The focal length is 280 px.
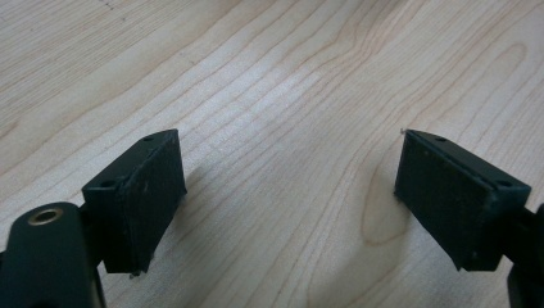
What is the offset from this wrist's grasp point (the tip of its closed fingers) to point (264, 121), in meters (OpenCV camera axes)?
(-0.008, -0.009, 0.007)

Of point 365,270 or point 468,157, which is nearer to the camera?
point 468,157

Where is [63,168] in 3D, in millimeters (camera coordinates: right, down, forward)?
(-80, 6, 106)

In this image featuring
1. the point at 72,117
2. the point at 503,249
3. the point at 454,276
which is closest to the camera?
the point at 503,249

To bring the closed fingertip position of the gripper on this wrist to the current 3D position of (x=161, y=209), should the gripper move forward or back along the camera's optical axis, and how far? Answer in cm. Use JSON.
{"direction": "back", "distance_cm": 3.0}

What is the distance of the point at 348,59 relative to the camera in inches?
5.06

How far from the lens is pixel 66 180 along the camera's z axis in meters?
0.10

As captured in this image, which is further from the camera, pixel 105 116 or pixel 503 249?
pixel 105 116

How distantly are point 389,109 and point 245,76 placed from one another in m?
0.06

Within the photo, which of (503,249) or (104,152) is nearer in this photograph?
(503,249)

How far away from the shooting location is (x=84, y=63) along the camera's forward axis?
0.13 m

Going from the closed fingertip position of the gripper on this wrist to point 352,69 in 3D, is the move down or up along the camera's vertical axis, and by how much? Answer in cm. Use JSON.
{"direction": "up", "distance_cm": 3.4}

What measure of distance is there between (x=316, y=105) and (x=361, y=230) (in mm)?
53

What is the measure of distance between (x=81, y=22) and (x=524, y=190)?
182 mm

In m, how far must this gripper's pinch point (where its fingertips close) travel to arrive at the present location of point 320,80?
0.04

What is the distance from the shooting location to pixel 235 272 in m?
0.09

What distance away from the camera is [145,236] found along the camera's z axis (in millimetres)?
69

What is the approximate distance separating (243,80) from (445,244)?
96 mm

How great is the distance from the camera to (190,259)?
9.3 cm

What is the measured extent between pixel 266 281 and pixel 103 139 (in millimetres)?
84

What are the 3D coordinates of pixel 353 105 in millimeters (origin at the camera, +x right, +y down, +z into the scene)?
(35, -21, 118)

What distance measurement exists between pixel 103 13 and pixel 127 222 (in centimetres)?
12.6

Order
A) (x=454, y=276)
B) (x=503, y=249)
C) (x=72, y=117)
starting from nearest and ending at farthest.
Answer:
1. (x=503, y=249)
2. (x=454, y=276)
3. (x=72, y=117)

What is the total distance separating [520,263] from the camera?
0.06 meters

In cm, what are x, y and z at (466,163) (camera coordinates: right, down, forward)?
(4.9, 0.2, 6.9)

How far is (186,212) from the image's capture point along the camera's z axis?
0.10 metres

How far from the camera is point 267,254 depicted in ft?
0.31
